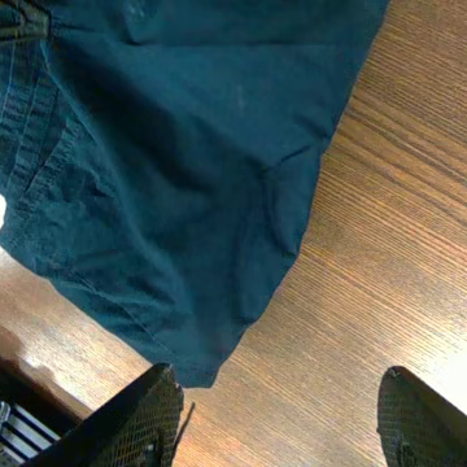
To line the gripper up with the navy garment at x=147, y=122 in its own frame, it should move 8.6 cm to the left and 2.3 cm up.
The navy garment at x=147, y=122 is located 22.2 cm from the end effector's fingertips.
